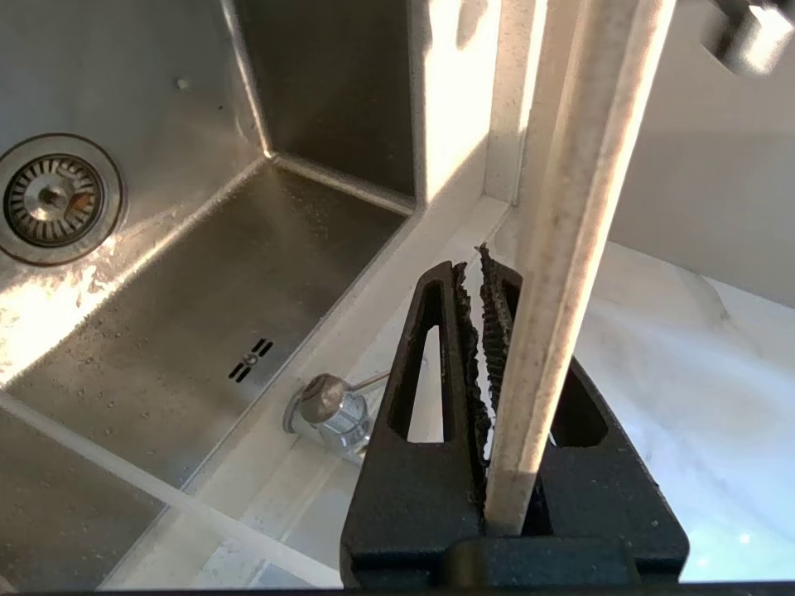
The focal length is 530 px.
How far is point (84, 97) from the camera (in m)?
0.438
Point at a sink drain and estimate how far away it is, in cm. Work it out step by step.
Position in the image: (52, 185)
Edge pixels: (51, 134), (51, 264)
Size in the image = 264 - 134 = 130 px
Real size ≈ 11.3 cm
Depth = focal length · real size / size in the image = 530 · 11.3 / 130 = 46.1 cm
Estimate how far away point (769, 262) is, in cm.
63.1
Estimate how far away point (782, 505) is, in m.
0.514
